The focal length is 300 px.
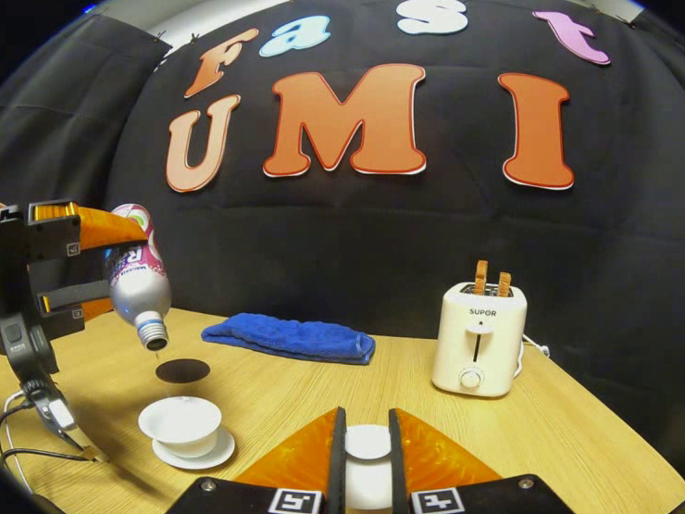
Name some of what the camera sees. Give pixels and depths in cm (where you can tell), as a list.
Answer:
- cream toaster (479, 340): 34.0 cm
- dark round coaster (182, 371): 42.3 cm
- cable (37, 452)
- white teacup lid (368, 442)
- wooden table (583, 469)
- blue cloth (290, 337): 57.5 cm

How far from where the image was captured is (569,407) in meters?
0.265

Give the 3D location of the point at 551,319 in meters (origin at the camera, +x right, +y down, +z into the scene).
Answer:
(0.428, 0.136, 0.487)

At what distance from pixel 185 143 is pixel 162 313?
2.597ft

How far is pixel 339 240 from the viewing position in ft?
2.104

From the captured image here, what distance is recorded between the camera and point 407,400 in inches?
14.29

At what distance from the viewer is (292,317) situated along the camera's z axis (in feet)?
2.314

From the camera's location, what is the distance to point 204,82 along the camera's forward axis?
0.772m

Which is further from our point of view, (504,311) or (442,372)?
(442,372)

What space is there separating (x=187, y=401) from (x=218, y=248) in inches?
22.54

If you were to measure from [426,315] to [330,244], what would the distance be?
273 millimetres

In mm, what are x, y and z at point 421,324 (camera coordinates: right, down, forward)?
(171, 165, 608)

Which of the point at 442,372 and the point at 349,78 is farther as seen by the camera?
the point at 349,78

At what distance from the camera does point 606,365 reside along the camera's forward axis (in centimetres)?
41.8

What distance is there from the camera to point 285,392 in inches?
15.36

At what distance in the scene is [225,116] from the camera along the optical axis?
0.730 m

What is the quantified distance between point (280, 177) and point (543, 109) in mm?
611

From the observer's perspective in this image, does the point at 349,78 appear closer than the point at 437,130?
No
